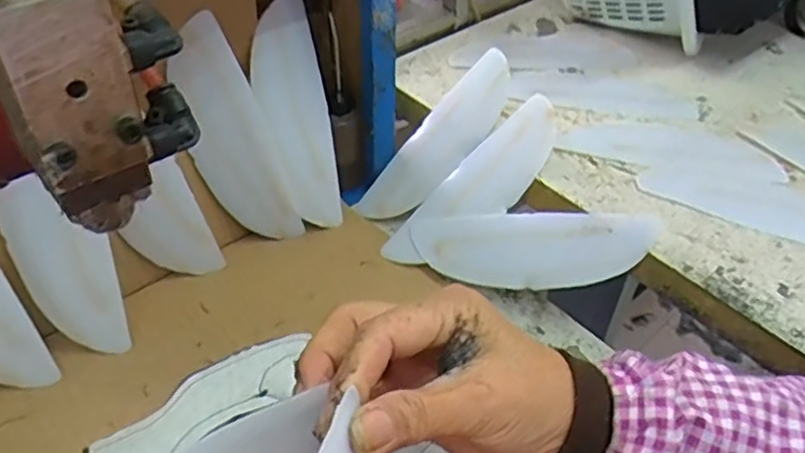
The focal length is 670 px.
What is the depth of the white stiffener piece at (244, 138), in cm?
60.4
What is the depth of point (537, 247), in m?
0.604
